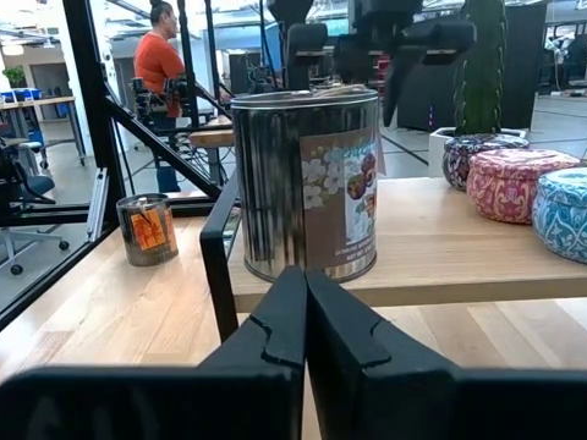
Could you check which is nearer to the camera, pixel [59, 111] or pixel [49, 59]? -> pixel [49, 59]
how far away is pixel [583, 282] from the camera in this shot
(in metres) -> 0.195 metres
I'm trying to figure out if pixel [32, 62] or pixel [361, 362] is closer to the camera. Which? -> pixel [361, 362]
